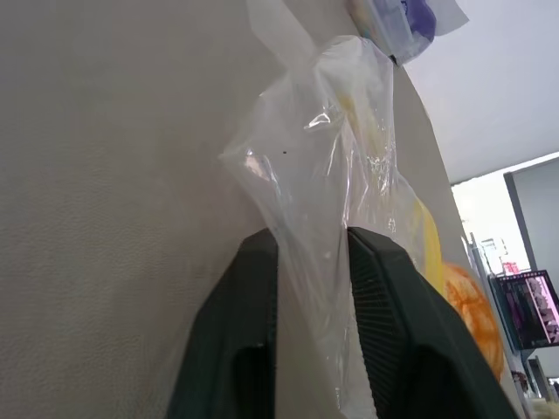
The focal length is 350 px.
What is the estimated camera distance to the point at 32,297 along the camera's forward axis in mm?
69

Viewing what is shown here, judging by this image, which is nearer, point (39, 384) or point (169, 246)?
point (39, 384)

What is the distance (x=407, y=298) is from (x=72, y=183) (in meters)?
0.079

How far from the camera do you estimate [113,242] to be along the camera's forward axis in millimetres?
84

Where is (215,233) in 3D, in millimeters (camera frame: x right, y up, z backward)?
(-19, -6, -104)

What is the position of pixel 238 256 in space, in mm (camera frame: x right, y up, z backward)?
(-9, -10, -79)

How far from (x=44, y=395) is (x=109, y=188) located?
4.7 centimetres

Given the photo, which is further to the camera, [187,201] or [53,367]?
[187,201]

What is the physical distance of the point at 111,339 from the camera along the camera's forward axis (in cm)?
7.6

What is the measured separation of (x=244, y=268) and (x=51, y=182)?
0.048 meters

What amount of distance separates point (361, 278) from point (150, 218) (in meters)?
0.057

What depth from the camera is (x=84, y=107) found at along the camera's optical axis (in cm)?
9.0

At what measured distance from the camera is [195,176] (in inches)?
4.23

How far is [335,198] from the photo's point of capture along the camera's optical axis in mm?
106

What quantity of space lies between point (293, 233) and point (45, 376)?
0.065 metres

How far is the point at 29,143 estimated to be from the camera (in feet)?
0.253

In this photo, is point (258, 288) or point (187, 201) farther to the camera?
point (187, 201)

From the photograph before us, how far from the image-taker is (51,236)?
0.075 m

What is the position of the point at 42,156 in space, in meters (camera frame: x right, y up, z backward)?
(-0.054, 0.013, -0.078)

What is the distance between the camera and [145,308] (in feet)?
0.276

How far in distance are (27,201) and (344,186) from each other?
83 mm
